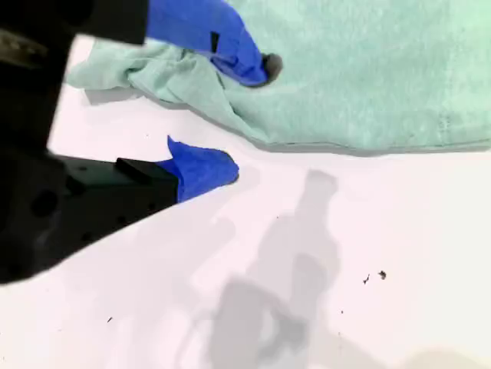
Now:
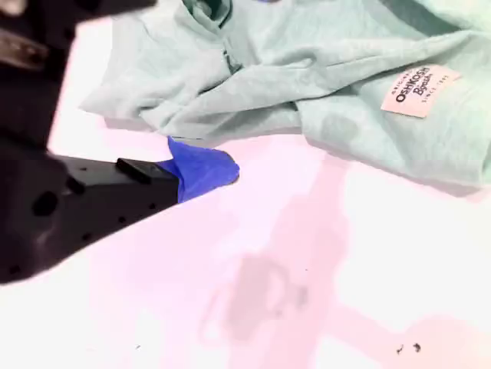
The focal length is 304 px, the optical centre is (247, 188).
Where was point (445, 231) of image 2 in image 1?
[402, 187]
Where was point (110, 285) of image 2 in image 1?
[79, 279]
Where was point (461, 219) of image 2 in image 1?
[415, 174]
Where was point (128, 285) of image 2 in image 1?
[97, 277]
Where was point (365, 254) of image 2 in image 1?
[331, 216]
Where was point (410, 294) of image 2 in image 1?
[373, 249]
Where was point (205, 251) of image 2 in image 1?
[179, 233]
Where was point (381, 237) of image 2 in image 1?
[346, 199]
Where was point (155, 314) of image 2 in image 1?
[123, 303]
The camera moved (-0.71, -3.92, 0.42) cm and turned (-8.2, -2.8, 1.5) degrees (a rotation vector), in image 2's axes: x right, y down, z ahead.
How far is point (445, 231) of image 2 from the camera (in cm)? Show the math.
Same point in image 1: (402, 187)
Lens distortion: small
With the camera's turn undone = (402, 187) rotated by (8.2, 2.8, -1.5) degrees = (423, 138)
Shift in y = 138 − 231 = -93 px
Pixels from centre = 138 − 188 = -50 px
Depth = (focal length × move down − pixels from centre × move ahead) / shift = (304 × (-3.92) − (-50) × 0.42) / (-93) = (-1191.68 − (-21)) / (-93) = -1170.68 / (-93) = 12.6 cm
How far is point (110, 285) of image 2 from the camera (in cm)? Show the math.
Same point in image 1: (79, 279)
Lens distortion: small
With the camera's turn undone = (79, 279) rotated by (8.2, 2.8, -1.5) degrees = (105, 235)
Shift in y = 235 − 285 = -50 px
Pixels from centre = 235 − 188 = 47 px
Depth = (focal length × move down − pixels from centre × move ahead) / shift = (304 × (-3.92) − 47 × 0.42) / (-50) = (-1191.68 − 19.74) / (-50) = -1211.42 / (-50) = 24.2 cm
